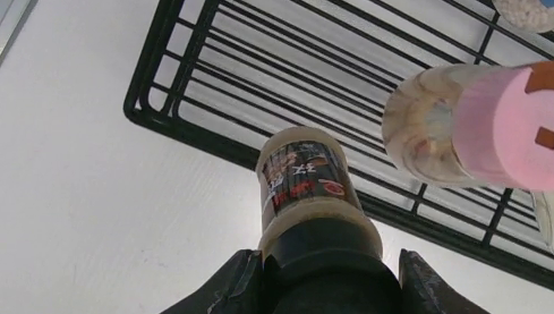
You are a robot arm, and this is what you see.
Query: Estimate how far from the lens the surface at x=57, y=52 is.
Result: 39.9 centimetres
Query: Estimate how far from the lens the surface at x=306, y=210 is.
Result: 14.4 centimetres
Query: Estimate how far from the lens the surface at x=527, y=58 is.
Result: 41.7 centimetres
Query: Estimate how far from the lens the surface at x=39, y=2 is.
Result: 39.6 centimetres
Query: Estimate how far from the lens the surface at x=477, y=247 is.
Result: 41.8 centimetres
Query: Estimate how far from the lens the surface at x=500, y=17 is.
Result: 40.9 centimetres
